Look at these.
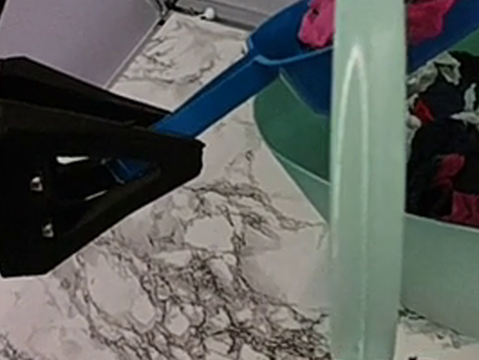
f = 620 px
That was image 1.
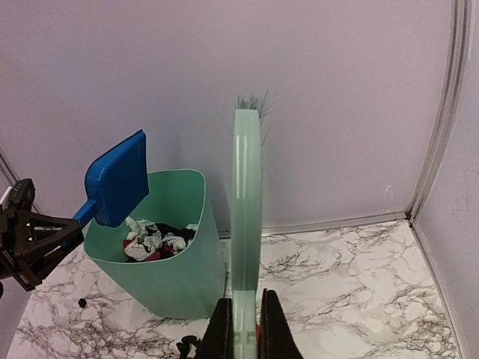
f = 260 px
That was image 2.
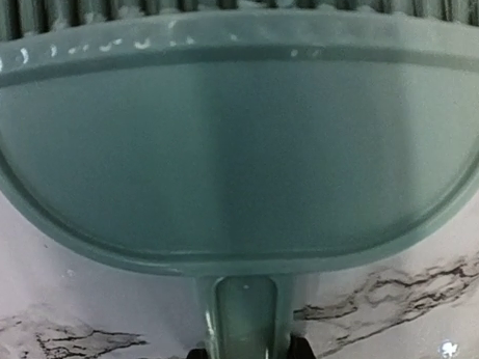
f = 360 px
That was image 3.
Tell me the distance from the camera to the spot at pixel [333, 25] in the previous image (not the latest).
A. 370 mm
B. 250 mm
A

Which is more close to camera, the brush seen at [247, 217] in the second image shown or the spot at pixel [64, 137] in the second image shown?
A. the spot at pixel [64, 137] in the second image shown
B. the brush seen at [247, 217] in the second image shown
B

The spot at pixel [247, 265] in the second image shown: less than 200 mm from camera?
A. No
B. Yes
B

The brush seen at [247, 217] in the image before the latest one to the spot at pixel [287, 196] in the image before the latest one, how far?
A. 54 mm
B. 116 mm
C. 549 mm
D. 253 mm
C

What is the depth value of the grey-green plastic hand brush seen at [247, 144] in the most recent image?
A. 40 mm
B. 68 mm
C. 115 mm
B

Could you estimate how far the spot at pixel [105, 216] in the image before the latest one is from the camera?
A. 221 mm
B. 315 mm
B

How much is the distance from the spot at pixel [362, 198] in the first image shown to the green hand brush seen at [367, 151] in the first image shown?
6 mm

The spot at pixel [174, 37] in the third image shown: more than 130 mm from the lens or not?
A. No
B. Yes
A

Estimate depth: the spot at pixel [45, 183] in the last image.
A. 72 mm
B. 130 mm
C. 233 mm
A

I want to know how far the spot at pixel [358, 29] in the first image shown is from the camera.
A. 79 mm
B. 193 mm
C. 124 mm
A

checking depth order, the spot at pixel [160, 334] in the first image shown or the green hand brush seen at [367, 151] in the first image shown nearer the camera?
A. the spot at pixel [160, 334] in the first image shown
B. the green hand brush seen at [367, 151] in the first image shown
B

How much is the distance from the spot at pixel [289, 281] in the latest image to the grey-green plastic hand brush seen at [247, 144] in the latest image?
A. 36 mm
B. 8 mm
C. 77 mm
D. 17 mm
A

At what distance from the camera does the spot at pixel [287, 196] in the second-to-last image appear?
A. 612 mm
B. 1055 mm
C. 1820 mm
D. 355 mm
A

